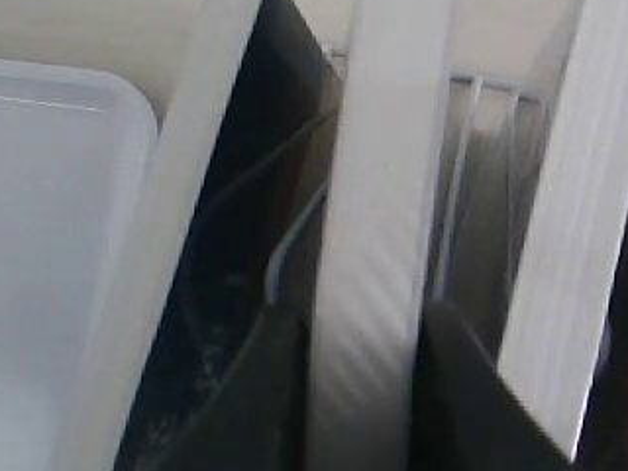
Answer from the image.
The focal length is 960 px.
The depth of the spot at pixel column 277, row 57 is 8.6 inches.
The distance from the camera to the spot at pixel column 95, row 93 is 16.2 inches.
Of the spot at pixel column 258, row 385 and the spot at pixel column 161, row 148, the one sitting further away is the spot at pixel column 161, row 148.
